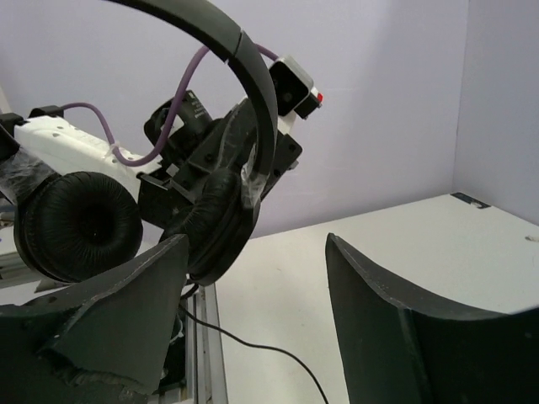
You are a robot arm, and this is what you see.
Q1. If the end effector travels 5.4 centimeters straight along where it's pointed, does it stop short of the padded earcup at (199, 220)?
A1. no

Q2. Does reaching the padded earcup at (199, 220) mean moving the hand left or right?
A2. Left, that's it.

